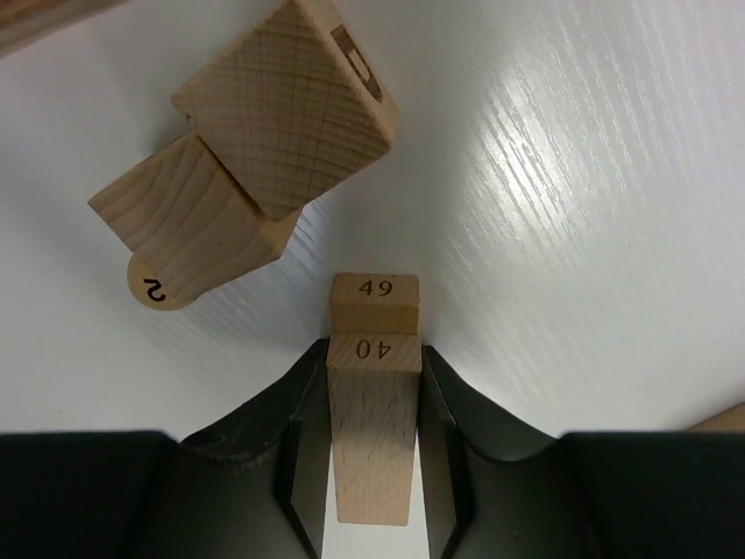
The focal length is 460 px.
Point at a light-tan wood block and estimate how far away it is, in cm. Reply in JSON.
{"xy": [291, 107], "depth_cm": 8.1}
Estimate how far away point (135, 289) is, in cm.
12.3
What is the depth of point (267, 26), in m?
0.074
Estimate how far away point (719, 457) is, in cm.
3.3
